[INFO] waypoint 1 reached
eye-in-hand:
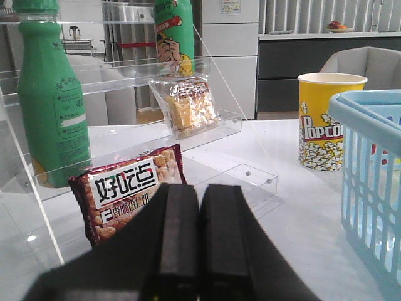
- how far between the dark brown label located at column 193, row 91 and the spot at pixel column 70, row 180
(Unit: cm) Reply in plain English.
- Close to 24.1cm.
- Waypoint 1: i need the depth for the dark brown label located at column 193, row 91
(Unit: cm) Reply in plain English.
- I'd say 49.6cm.
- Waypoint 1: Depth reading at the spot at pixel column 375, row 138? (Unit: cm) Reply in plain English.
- Around 27.9cm.
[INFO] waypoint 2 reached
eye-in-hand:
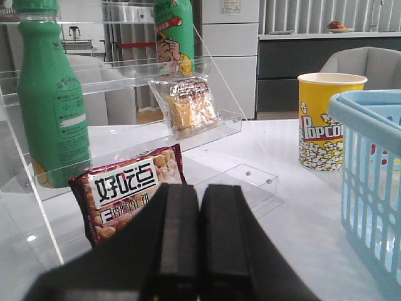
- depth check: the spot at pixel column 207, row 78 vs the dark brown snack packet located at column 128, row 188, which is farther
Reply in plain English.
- I think the spot at pixel column 207, row 78.
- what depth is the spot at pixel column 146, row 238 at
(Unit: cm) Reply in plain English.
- Roughly 8.0cm from the viewpoint.
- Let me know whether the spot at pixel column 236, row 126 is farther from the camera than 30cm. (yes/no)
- yes
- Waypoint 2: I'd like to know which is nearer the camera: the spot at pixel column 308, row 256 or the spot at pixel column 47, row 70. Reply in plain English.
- It's the spot at pixel column 47, row 70.
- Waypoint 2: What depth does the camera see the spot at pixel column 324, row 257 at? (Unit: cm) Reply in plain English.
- Around 38.3cm.
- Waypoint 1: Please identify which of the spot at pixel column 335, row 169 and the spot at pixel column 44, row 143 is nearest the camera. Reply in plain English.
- The spot at pixel column 44, row 143 is nearer the lens.
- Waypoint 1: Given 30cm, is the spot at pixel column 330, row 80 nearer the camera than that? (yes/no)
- no
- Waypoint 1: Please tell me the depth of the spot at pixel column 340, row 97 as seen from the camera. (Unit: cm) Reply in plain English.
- About 37.2cm.
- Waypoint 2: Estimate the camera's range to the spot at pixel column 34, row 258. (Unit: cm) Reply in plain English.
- The depth is 39.2cm.
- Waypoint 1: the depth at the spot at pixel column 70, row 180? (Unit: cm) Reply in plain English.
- Somewhere near 32.9cm.
